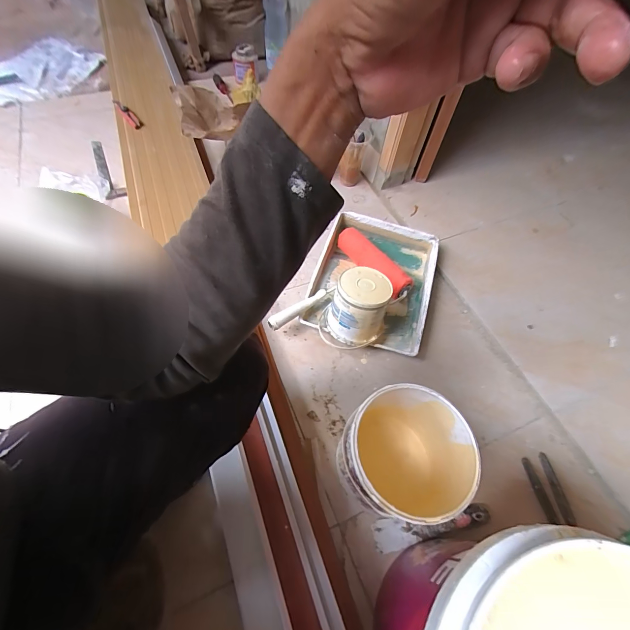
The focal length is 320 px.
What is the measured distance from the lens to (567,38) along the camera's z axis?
0.465 ft

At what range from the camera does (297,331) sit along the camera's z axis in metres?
0.734

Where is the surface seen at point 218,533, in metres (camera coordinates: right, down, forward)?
(-0.158, 0.360, 0.530)

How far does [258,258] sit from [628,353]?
93.7 centimetres

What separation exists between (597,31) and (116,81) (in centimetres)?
146.4

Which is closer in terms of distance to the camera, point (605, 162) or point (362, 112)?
point (362, 112)

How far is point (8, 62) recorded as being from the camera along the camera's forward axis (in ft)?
4.689

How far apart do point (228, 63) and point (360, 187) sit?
84.9cm

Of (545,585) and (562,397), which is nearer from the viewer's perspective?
(545,585)

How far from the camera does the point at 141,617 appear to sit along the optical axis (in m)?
0.467

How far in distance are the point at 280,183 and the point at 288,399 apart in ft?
1.696

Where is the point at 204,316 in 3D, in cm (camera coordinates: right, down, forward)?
(-8.0, 0.1, 23.5)

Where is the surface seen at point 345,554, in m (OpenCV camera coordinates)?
(0.051, 0.394, 0.530)

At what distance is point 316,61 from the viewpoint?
0.165m

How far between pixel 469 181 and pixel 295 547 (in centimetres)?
105.4

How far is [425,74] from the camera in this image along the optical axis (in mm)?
173

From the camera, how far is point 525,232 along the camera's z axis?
0.928 metres

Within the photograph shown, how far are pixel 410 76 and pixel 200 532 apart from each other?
0.649m

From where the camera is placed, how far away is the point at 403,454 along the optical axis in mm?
608

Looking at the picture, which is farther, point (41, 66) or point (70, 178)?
point (41, 66)

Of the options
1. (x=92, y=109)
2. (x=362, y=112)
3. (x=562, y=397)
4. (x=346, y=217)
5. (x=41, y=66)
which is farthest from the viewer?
(x=41, y=66)

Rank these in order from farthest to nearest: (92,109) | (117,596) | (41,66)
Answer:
(41,66)
(92,109)
(117,596)

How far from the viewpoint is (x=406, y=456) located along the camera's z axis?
0.605 m
